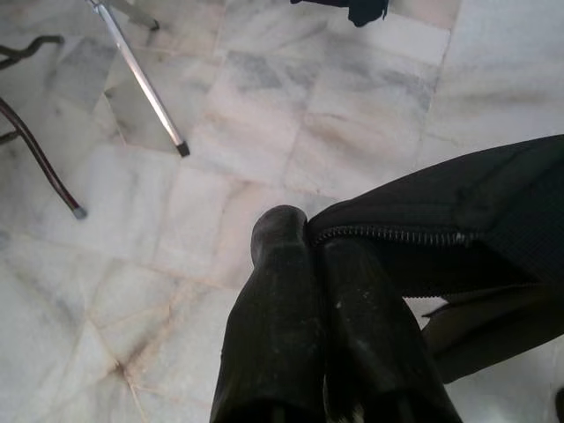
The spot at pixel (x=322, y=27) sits 909 mm from the camera.
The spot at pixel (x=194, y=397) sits 705 mm from the camera.
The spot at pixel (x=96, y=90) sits 966 mm from the camera.
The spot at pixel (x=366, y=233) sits 81 mm from the camera.
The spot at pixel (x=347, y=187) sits 777 mm from the camera.
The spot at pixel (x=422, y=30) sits 859 mm from the camera.
